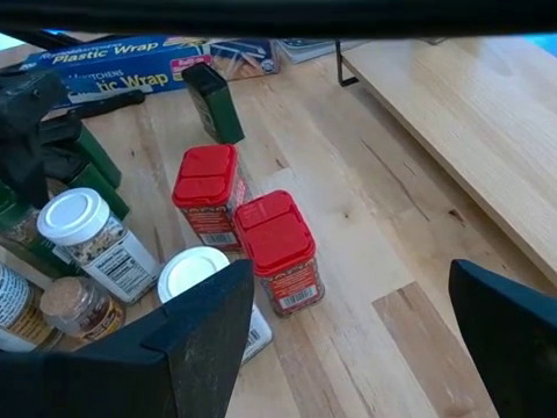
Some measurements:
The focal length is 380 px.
I'd like the distance from the camera to the shelf seen at <532, 163>. Report lengths in mm. Roughly is fine. around 309 millimeters
I'd like the distance from the camera to pixel <138, 271>. Report lengths in mm. Roughly is fine. around 330 millimeters
I'd like the distance from the camera to pixel <357, 388>. Report lengths in mm. Roughly is fine. around 269 millimeters
I'd like the distance from the camera to pixel <260, 357>. Report lengths in mm. Roughly is fine. around 298 millimeters
I'd like the distance from the camera to pixel <419, 232>. Report lengths in mm. Roughly is fine. around 337 millimeters
